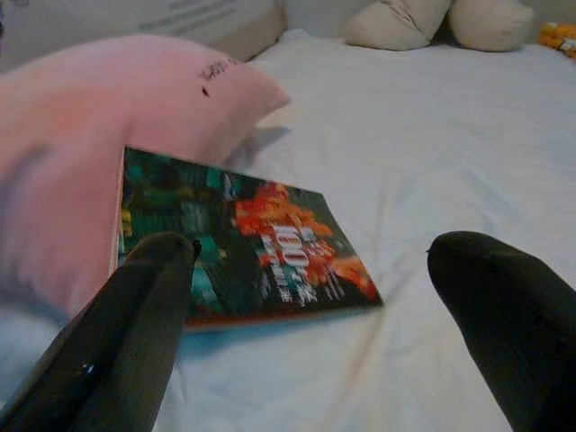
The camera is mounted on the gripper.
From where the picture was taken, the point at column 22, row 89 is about 29.9 centimetres away.
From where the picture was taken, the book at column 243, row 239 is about 29.1 centimetres away.
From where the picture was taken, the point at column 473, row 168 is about 48.4 centimetres away.
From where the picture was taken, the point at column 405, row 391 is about 24.5 centimetres away.
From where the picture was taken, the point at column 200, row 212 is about 28.6 centimetres away.
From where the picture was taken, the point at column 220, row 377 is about 25.0 centimetres away.
